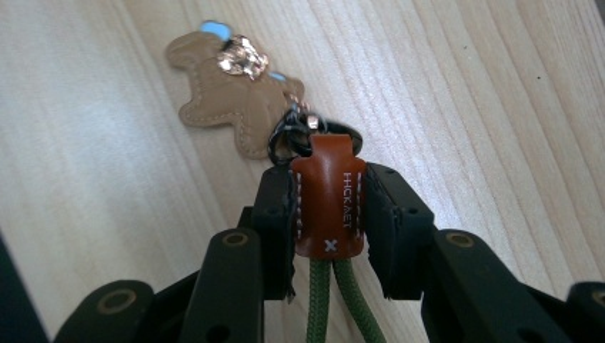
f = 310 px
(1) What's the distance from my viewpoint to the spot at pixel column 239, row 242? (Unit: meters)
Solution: Roughly 0.069m.
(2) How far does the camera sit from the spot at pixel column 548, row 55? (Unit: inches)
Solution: Its depth is about 4.8in.
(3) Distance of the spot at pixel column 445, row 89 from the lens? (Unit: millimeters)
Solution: I'd say 123mm.
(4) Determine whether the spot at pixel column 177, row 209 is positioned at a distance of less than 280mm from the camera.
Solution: yes
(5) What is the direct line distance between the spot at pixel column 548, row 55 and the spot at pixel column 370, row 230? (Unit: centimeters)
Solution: ~10.6cm
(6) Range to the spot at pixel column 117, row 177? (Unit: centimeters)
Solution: I'd estimate 12.7cm.
